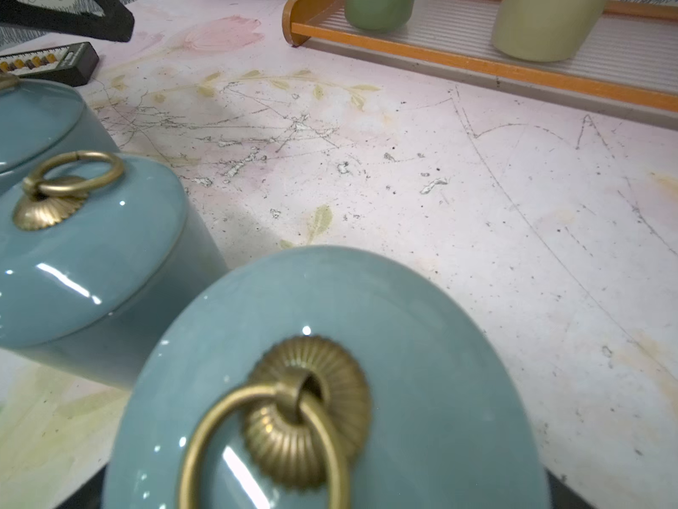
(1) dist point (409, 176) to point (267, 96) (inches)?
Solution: Close to 6.6 inches.
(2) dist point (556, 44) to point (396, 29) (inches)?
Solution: Close to 6.3 inches.
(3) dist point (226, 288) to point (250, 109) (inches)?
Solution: Close to 9.9 inches.
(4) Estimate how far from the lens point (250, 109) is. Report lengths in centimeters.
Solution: Roughly 26.7 centimeters.
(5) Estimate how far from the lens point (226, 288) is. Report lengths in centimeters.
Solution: Somewhere near 6.6 centimeters.
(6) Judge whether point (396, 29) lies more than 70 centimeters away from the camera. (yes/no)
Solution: no
